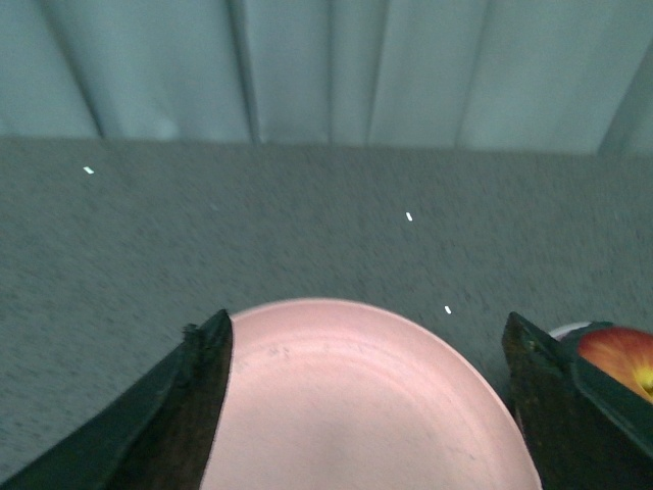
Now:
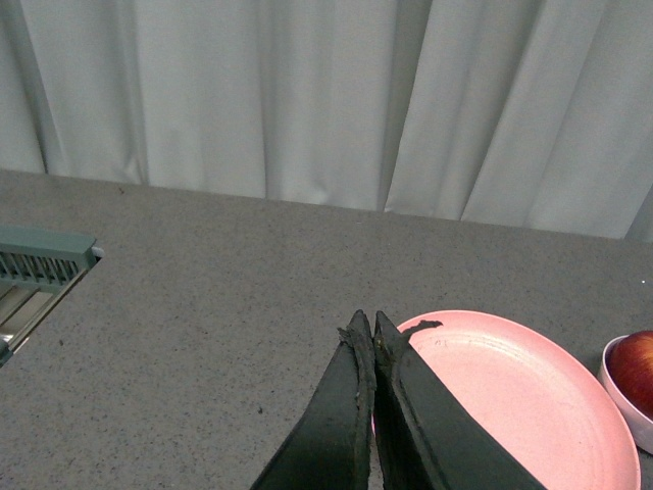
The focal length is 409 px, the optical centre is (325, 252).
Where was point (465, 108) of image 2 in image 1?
out of view
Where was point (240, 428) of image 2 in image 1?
out of view
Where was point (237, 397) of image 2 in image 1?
out of view
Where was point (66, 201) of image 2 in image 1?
out of view
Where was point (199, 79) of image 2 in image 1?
out of view
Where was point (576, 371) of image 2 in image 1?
[484, 396]
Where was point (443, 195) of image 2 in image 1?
[335, 111]
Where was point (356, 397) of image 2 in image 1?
on the gripper
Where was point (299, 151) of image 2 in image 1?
[117, 63]
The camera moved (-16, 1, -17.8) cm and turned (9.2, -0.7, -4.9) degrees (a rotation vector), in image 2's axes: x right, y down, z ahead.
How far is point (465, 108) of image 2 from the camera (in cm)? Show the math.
Same point in image 1: out of view, so can't triangulate
Estimated depth ~ 56.4 cm
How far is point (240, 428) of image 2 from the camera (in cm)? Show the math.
Same point in image 1: out of view, so can't triangulate
Estimated depth ~ 35.2 cm
